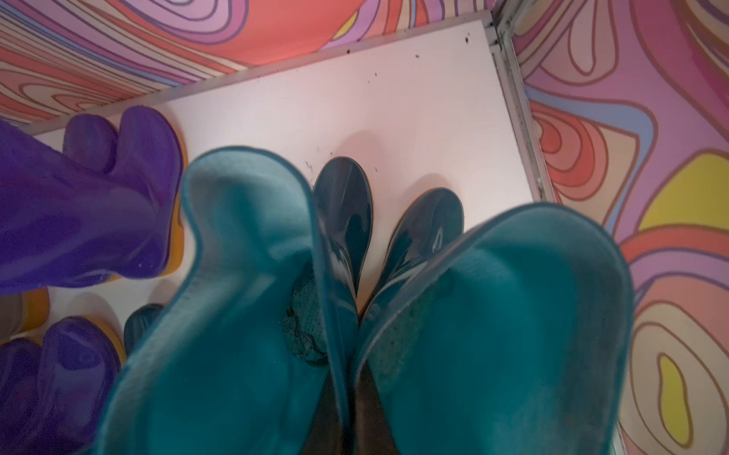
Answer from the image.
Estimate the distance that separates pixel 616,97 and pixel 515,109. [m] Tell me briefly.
Just about 0.118 metres.

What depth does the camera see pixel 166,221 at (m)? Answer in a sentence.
The depth is 0.347 metres.

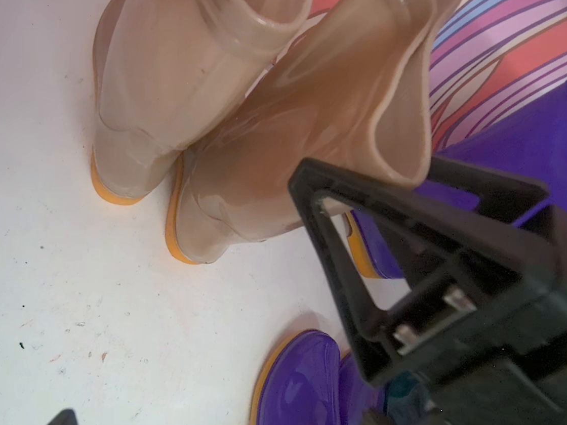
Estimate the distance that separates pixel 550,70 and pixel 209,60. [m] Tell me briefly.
Just about 0.508 metres.

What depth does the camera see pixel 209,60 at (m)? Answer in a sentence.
The depth is 0.150 metres.

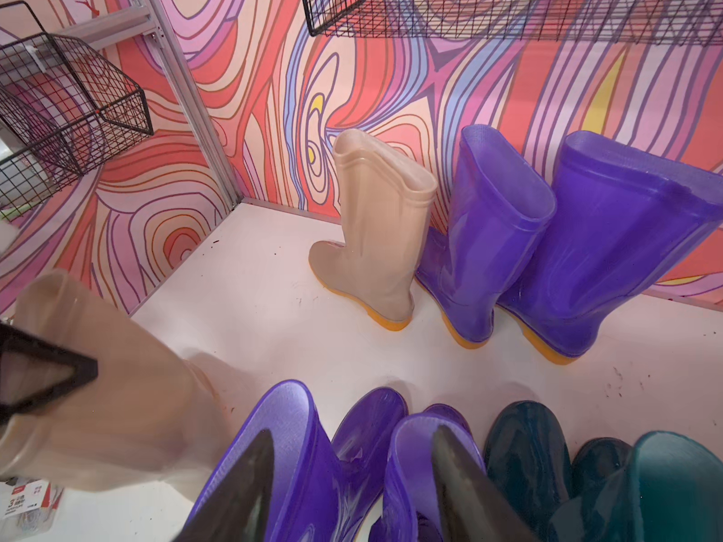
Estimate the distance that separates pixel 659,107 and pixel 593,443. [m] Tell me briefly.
Just about 0.397 metres.

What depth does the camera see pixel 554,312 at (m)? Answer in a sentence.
The depth is 0.399 metres.

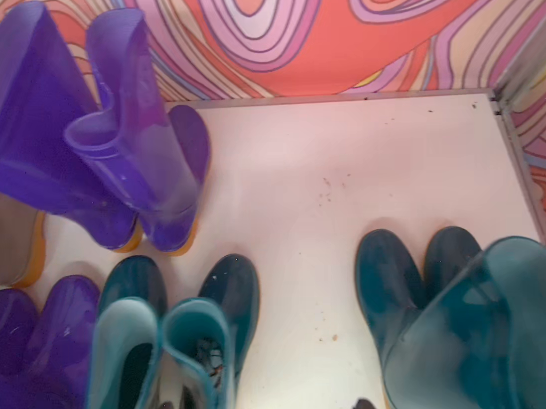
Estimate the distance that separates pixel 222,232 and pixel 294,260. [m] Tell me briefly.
Just about 0.117 metres.

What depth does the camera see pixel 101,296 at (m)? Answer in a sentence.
The depth is 0.433 metres.

